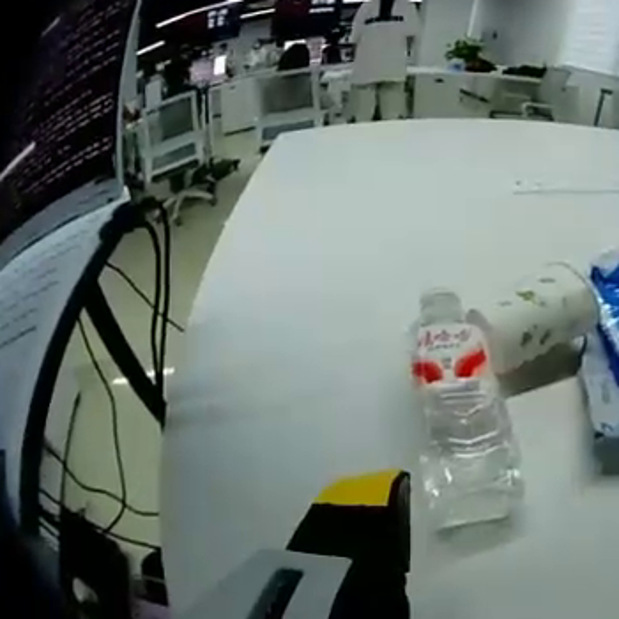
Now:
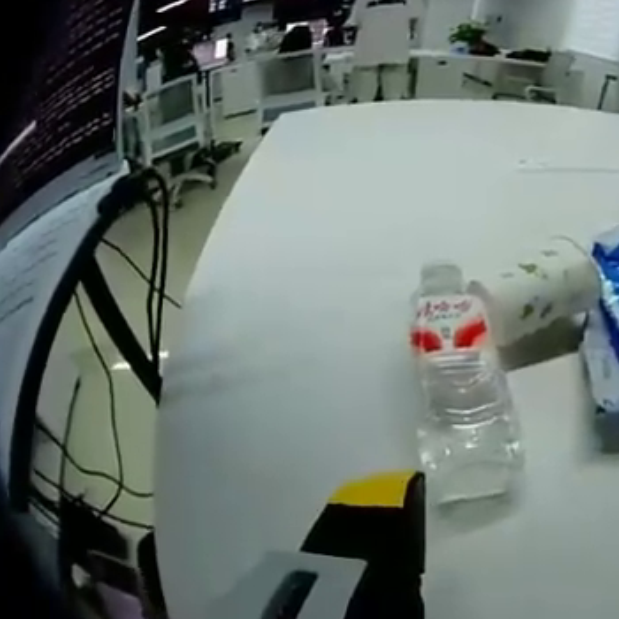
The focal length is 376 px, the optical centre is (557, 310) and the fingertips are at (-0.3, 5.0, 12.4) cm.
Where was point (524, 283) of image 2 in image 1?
[522, 311]
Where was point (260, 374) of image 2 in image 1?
[264, 402]
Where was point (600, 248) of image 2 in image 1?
[598, 271]
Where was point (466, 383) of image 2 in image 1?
[466, 413]
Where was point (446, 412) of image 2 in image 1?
[448, 442]
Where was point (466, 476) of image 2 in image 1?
[467, 503]
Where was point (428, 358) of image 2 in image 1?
[430, 388]
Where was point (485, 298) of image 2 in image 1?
[484, 326]
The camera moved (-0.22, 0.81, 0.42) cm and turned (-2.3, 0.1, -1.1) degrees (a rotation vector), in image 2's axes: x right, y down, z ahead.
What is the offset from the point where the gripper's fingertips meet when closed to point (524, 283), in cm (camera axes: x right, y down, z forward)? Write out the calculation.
In image 1: (522, 311)
Lens distortion: small
Corrected for the turn = (522, 311) rotated by (2.3, -0.1, 1.1) degrees = (521, 295)
Shift in y = 295 − 283 = 12 px
Pixels from centre = 295 − 310 = -15 px
Depth = (focal length × move down − pixels from centre × move ahead) ÷ shift = (376 × 0.81 − (-15) × 0.42) ÷ 12 = (304.56 − (-6.3)) ÷ 12 = 310.86 ÷ 12 = 25.9 cm
Right of the camera = (x − centre x) × depth ÷ focal length = (524 − 557) × 25.9 ÷ 376 = -2.3 cm
Down from the camera = (y − centre y) × depth ÷ focal length = (283 − 310) × 25.9 ÷ 376 = -1.9 cm
Offset = (right, down, depth) − fingertips = (-2.3, -1.9, 25.9) − (-0.3, 5.0, 12.4) = (-2.0, -6.9, 13.5) cm
If I closed now, would that point be between the fingertips? no
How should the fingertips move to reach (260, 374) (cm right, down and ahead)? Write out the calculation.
In image 1: (264, 402)
Lens distortion: too large to triangulate
Depth by eye ≈ 20.5 cm
Right of the camera ≈ -21.3 cm
Down from the camera ≈ 4.6 cm
Offset = (right, down, depth) − fingertips = (-21.3, 4.6, 20.5) − (-0.3, 5.0, 12.4) = (-21.0, -0.4, 8.1) cm
If I closed now, would that point be between the fingertips? no
